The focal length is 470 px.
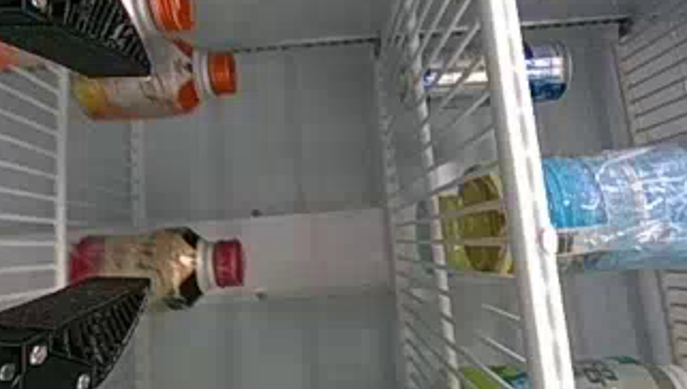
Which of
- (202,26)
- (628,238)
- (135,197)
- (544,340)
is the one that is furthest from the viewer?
(135,197)

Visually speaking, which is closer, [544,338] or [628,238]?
[544,338]

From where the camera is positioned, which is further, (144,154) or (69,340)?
(144,154)

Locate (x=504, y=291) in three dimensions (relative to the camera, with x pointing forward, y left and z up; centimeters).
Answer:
(54.3, -17.9, -10.9)

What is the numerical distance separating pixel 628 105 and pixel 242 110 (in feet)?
1.43

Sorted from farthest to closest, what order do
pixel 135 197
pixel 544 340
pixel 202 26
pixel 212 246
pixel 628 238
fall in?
pixel 135 197 → pixel 202 26 → pixel 212 246 → pixel 628 238 → pixel 544 340

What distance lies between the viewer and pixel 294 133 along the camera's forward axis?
0.54 metres

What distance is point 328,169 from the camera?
537mm

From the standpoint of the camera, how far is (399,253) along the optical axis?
498 mm

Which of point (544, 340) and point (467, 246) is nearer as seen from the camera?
point (544, 340)

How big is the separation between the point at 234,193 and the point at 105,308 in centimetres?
39.7

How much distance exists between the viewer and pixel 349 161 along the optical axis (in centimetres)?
53.9

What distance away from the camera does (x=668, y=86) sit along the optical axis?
49.5 cm

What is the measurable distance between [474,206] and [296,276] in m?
0.30

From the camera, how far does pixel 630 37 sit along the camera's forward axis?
20.92 inches

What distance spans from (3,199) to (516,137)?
19.59 inches

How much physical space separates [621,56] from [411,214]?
31.0 centimetres

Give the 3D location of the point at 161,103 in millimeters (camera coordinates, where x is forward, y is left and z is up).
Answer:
(371, 151, 75)

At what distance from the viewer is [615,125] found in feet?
1.81

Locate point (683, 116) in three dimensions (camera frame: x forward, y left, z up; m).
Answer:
(0.483, -0.338, 0.079)

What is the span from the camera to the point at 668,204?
23.4 centimetres

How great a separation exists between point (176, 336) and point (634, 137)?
0.55 metres

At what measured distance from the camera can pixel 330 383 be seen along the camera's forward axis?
51.6cm
